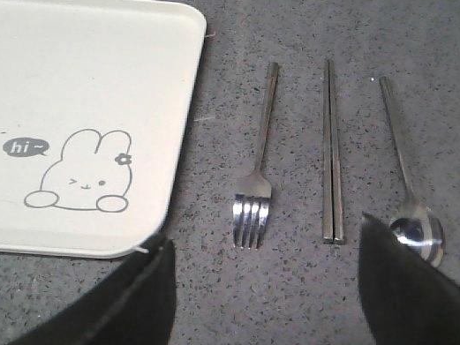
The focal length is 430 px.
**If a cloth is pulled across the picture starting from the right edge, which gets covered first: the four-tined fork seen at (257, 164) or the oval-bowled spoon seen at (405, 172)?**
The oval-bowled spoon.

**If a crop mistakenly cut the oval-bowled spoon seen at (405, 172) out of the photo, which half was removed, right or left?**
Right.

